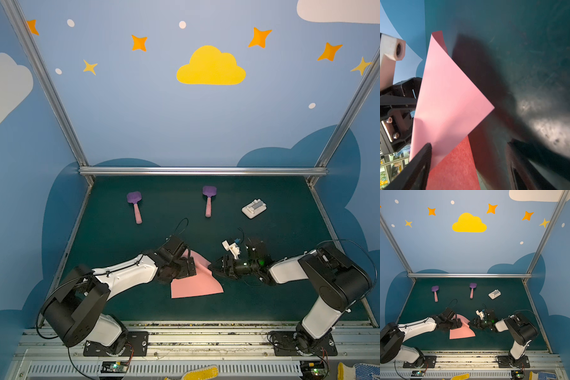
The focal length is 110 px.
[request] Between the spot at pixel (504, 95) and the spot at pixel (382, 71), which is nearer the lens?
[reply] the spot at pixel (504, 95)
[request] Between the spot at pixel (388, 77) and the spot at pixel (518, 88), which is nearer the lens?
[reply] the spot at pixel (518, 88)
[request] Between the spot at pixel (559, 71) and the spot at pixel (505, 64), which is nearer the lens?
[reply] the spot at pixel (559, 71)
[request] Estimate how far the spot at pixel (382, 71) lies from the spot at pixel (504, 95) in the physical scene. Answer in mm. A rough figure will do.
[reply] 170 millimetres
